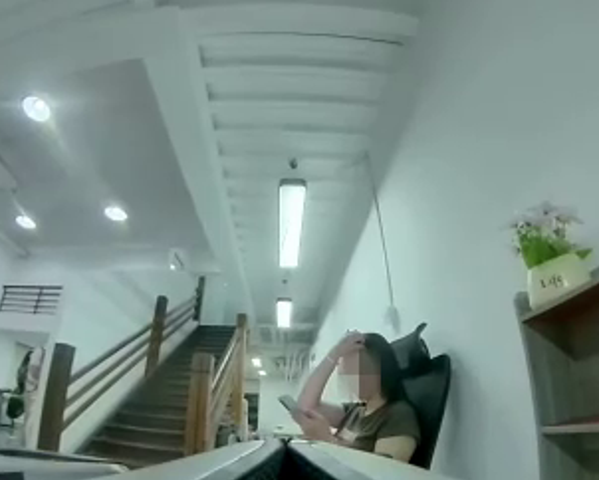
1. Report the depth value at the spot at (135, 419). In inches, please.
96.4 in
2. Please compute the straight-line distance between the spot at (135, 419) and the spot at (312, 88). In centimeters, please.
333.9 cm
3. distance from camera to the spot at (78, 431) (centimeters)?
197.8 cm
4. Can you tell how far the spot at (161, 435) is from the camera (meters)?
2.250 m
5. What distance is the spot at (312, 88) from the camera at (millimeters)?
1944 mm
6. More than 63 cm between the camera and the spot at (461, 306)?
yep
